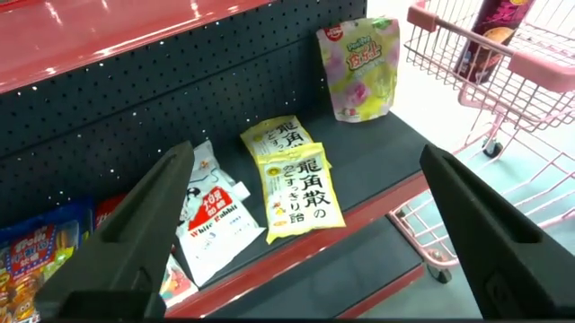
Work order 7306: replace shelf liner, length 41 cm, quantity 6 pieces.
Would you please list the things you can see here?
I can see several colorful packaged bags, a shelf with a black pegboard back, a pink shopping cart with a dark package in it, and two dark gripper fingers.
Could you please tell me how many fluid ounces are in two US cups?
16 US fluid ounces
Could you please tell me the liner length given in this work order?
41 cm
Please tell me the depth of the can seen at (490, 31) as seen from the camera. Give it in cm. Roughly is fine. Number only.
48
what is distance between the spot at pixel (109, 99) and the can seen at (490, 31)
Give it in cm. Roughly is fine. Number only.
64
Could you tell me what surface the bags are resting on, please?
They are on a dark shelf with a red front edge.
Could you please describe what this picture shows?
A gripper with two dark fingers is facing a store-style shelf that holds several bags of packaged goods, with a pink shopping cart standing to the right.
